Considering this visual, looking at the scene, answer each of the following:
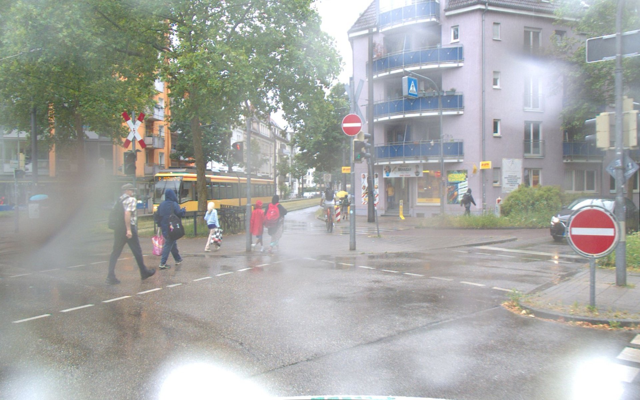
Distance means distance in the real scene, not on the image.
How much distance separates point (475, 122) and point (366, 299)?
26.1m

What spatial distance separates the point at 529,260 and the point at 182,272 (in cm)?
676

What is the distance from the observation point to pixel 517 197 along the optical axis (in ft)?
24.7

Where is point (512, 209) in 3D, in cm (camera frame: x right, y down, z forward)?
(260, 16, 748)

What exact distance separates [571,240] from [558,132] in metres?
1.41

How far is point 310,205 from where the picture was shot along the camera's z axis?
49.8 ft

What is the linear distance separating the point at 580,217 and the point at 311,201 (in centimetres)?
878

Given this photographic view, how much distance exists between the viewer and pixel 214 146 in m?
53.3

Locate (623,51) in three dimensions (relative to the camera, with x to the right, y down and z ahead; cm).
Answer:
(512, -237, 923)

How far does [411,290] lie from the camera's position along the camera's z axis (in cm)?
824

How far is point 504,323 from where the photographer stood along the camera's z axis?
739 centimetres

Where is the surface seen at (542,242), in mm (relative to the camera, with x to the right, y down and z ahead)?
(2953, 589, 7330)

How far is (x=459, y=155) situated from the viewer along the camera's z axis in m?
32.6

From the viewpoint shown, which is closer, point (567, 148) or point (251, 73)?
point (567, 148)

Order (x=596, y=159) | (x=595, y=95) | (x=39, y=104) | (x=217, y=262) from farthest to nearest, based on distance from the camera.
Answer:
1. (x=596, y=159)
2. (x=39, y=104)
3. (x=595, y=95)
4. (x=217, y=262)

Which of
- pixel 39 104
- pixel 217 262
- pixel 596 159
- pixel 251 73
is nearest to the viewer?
pixel 217 262

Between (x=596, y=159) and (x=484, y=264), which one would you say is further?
(x=596, y=159)

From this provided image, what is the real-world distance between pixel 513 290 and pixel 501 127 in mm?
26869

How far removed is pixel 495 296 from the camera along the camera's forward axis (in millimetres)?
7520

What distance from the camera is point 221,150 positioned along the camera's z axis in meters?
53.4

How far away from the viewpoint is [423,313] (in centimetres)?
732

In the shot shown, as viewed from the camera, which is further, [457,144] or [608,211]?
[457,144]

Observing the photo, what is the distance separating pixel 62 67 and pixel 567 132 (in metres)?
17.5
